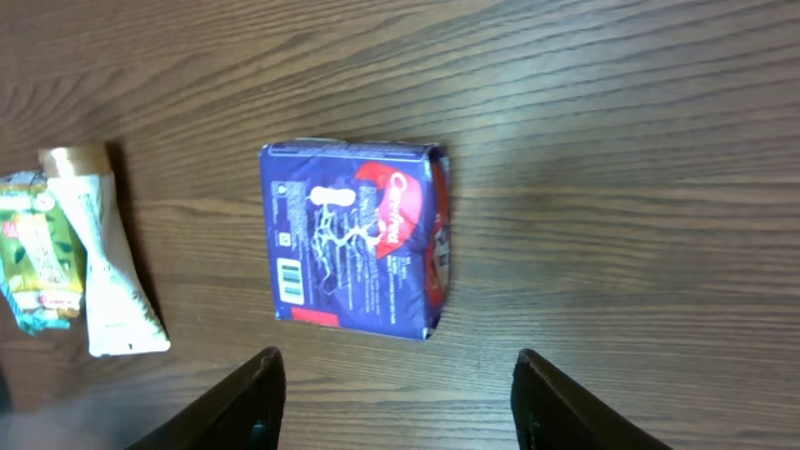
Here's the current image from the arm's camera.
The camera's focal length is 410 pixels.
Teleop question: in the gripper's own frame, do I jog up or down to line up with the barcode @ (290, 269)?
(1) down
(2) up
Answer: (1) down
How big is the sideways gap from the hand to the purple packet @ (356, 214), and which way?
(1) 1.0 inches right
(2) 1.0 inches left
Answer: (2) 1.0 inches left
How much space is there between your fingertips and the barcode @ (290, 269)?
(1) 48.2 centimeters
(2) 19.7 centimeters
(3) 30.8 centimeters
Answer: (2) 19.7 centimeters
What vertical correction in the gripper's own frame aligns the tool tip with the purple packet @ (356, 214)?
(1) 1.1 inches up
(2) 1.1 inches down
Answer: (2) 1.1 inches down
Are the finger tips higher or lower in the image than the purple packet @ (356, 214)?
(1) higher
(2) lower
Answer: (2) lower
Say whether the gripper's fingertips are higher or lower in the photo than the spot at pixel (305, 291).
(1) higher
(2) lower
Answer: (2) lower
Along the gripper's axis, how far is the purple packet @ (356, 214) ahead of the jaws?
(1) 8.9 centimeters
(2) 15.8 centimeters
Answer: (2) 15.8 centimeters
